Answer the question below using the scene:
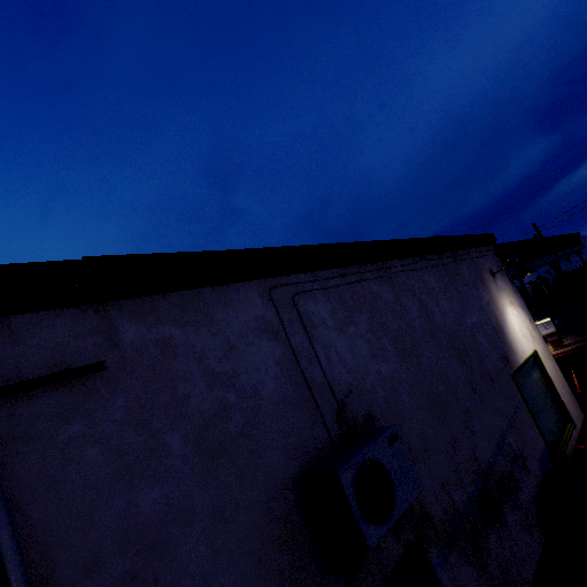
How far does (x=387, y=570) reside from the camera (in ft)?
8.90

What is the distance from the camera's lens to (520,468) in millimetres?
4627

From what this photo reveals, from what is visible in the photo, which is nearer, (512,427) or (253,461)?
(253,461)

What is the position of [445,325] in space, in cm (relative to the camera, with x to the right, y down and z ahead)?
(212, 46, 498)

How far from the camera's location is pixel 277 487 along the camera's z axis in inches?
97.8

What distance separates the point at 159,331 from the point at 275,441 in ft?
3.70

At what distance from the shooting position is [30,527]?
170 centimetres

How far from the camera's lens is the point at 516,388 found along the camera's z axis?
18.3ft

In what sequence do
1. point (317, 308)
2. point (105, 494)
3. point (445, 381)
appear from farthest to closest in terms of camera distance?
1. point (445, 381)
2. point (317, 308)
3. point (105, 494)

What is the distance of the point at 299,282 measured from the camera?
350cm

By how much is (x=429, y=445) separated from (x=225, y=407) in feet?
7.70

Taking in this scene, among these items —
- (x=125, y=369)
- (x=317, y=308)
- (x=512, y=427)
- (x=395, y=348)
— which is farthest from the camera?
(x=512, y=427)

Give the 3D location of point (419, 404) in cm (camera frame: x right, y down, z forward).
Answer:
(139, 123, 386)

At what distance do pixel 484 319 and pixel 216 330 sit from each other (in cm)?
490

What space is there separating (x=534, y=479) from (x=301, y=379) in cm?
412

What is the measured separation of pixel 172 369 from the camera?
2428mm

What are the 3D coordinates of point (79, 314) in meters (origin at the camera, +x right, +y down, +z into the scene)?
(-1.25, 0.13, 2.25)

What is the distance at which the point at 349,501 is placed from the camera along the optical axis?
228cm

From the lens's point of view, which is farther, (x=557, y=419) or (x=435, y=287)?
(x=557, y=419)

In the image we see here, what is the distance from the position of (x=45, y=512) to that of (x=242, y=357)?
4.62 feet

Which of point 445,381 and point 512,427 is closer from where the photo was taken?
point 445,381

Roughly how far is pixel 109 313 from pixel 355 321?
2.31 metres

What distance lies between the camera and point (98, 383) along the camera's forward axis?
2137 millimetres
